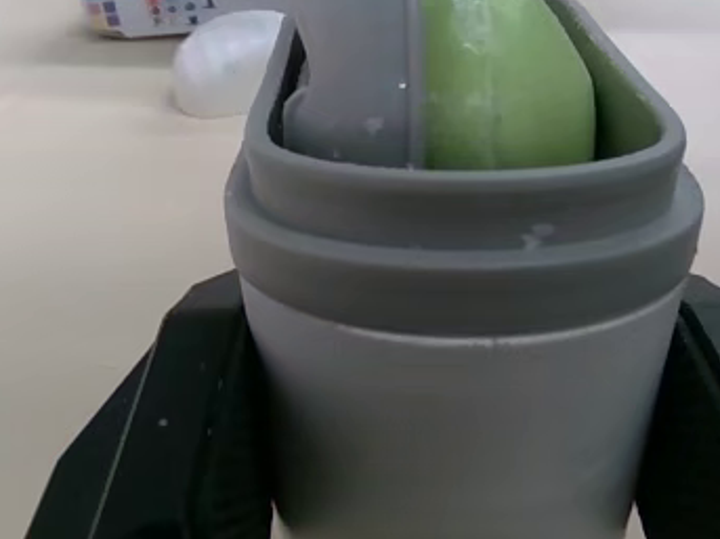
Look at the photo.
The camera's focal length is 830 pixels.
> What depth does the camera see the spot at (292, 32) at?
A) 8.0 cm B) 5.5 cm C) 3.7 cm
A
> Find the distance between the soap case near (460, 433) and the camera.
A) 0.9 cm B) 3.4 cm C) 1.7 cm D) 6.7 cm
D
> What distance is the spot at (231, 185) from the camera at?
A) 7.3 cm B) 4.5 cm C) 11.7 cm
A
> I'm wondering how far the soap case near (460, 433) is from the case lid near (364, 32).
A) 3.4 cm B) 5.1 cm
A
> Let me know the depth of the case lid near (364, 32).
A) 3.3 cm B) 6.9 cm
B
